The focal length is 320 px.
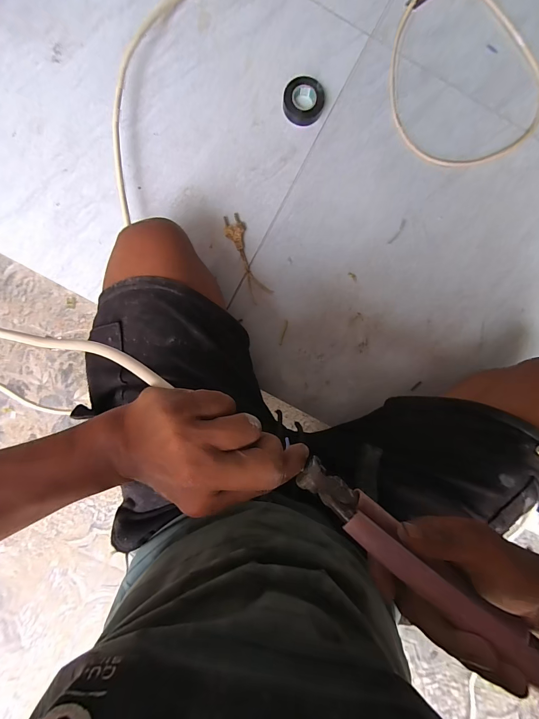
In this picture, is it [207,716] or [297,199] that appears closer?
[207,716]

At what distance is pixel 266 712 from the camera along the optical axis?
164 mm

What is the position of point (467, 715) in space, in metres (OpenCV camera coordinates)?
(0.452, 0.812, 0.726)

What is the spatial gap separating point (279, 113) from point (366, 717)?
2.284 ft

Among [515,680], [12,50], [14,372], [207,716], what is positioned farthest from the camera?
[14,372]

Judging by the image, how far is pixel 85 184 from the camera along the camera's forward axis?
51.3 cm

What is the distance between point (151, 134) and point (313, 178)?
10.73 inches

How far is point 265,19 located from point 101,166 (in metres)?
0.361

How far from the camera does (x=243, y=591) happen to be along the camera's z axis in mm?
243

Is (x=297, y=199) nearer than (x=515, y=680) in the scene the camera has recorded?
No

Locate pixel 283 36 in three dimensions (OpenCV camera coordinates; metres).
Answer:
(0.024, -0.529, 0.523)

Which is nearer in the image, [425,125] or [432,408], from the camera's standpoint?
[432,408]

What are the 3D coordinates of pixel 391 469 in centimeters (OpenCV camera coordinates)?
(15.1, 13.7, 39.6)

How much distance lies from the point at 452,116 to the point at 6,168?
2.416 ft

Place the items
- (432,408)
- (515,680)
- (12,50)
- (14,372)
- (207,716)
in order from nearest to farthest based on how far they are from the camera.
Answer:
(207,716), (515,680), (432,408), (12,50), (14,372)

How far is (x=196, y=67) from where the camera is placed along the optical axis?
520 millimetres

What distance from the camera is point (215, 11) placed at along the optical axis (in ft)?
1.700

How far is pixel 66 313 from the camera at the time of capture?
25.96 inches

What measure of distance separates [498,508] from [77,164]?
2.502 ft

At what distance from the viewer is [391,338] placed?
549 mm

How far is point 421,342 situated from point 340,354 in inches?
5.59

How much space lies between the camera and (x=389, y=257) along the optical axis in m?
0.538

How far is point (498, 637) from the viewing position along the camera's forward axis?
0.643ft
